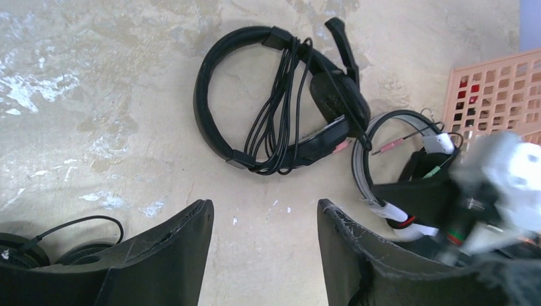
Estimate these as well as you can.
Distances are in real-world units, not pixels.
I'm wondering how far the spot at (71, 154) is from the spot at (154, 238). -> 22 centimeters
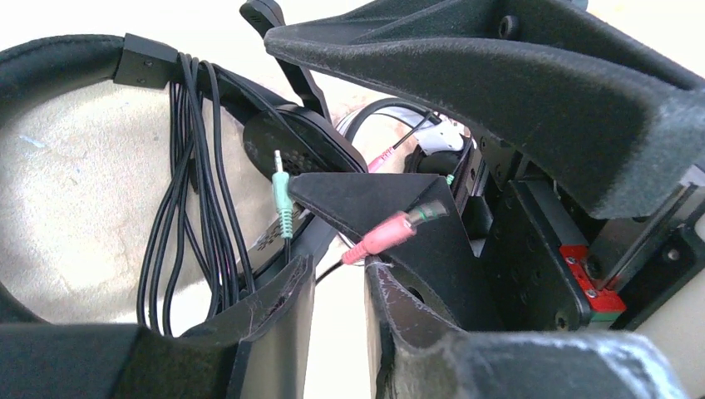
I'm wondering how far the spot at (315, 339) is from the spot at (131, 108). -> 20 centimeters
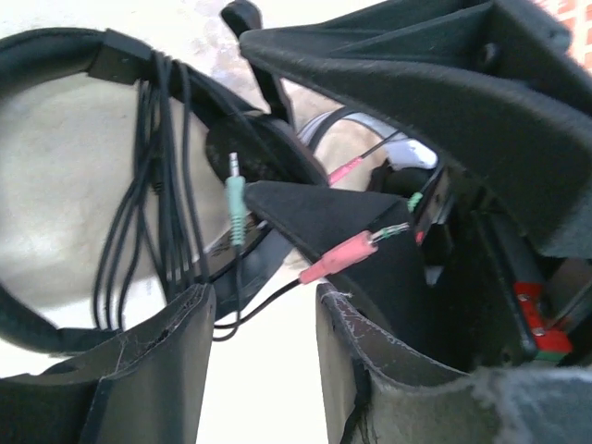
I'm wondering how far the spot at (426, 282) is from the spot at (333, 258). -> 4 centimeters
